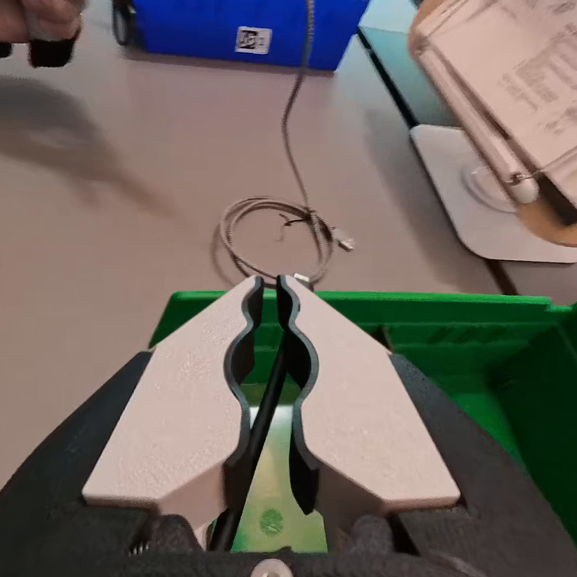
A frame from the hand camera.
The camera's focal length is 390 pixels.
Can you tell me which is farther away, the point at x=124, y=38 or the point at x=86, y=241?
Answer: The point at x=124, y=38
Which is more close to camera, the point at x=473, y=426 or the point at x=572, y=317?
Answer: The point at x=473, y=426
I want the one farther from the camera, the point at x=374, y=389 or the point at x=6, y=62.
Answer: The point at x=6, y=62
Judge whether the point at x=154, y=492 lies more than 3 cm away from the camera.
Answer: Yes
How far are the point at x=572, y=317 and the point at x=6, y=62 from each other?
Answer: 57.4 cm
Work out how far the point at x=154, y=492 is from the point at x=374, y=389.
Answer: 4.8 cm
